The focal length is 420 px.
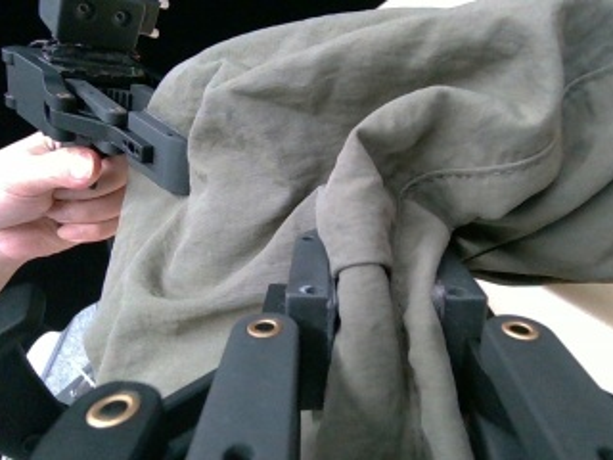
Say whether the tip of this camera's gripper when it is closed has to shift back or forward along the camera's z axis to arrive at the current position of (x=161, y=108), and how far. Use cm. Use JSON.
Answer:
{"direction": "forward", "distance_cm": 7.5}

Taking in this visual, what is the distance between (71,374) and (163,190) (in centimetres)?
149.9

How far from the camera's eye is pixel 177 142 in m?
0.167

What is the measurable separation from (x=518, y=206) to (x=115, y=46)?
0.237 metres

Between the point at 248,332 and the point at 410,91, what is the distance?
71 millimetres

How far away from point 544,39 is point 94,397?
0.106 metres

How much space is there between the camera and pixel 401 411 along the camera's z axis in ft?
0.237

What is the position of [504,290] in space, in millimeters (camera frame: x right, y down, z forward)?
(109, 33, 223)

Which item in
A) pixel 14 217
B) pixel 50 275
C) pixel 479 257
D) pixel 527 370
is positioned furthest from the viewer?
pixel 50 275

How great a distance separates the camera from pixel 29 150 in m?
0.252

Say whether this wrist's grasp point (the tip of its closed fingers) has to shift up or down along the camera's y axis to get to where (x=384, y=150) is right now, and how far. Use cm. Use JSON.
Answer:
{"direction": "up", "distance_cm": 2.5}

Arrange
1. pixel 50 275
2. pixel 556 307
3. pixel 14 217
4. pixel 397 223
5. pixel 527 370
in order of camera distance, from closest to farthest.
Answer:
pixel 527 370
pixel 397 223
pixel 556 307
pixel 14 217
pixel 50 275

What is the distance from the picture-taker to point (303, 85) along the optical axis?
112 millimetres

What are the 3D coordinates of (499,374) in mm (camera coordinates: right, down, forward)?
(29, 22, 62)

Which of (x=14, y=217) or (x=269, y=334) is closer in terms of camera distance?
(x=269, y=334)

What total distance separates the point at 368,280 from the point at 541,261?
0.059 metres

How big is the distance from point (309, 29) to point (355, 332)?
0.109 metres

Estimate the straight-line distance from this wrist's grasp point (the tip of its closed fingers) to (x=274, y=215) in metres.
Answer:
0.028

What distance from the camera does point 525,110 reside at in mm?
85

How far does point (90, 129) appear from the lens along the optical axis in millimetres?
191

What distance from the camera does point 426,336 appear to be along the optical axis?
75mm

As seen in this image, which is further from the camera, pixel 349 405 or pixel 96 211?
pixel 96 211

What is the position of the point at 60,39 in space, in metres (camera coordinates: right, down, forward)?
(-0.128, -0.100, 0.222)

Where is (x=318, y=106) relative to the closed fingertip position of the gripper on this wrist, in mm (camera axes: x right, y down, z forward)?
(-10, -41, 3)

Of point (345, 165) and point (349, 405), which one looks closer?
point (349, 405)

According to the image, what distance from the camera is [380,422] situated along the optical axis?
7.1cm

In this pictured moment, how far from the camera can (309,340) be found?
76 mm
